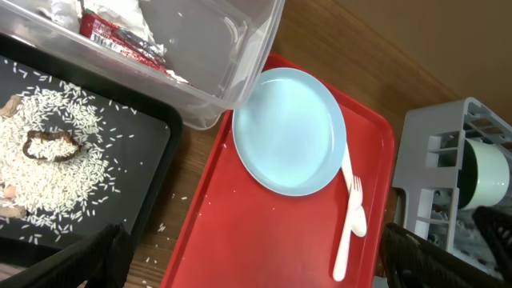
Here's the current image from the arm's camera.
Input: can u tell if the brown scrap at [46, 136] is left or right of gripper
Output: left
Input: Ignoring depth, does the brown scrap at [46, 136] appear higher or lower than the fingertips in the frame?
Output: higher
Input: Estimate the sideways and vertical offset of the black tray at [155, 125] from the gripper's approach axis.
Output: left 123 mm, then down 45 mm
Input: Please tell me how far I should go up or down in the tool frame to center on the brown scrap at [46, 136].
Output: down 30 mm
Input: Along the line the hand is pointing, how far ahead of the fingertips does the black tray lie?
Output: about 223 mm
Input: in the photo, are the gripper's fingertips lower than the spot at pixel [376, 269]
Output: no
